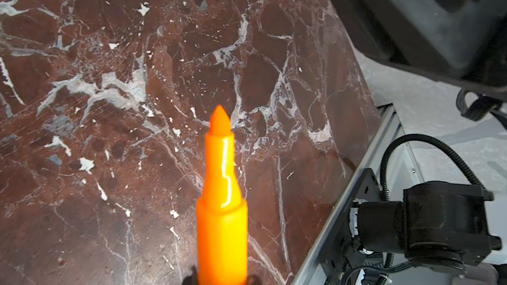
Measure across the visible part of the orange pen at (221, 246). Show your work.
True size ≈ 1.3 cm
Opposite edges: (197, 246), (247, 246)
Size in pixels = 247 − 197 = 50 px
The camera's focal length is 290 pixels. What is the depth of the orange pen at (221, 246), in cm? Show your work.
Distance = focal length × true size ÷ size in pixels = 290 × 1.3 ÷ 50 = 7.5 cm
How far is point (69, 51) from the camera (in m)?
0.222
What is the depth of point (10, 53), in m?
0.197
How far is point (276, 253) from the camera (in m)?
0.320
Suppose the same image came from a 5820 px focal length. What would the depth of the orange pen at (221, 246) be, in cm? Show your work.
Distance = focal length × true size ÷ size in pixels = 5820 × 1.3 ÷ 50 = 151.3 cm
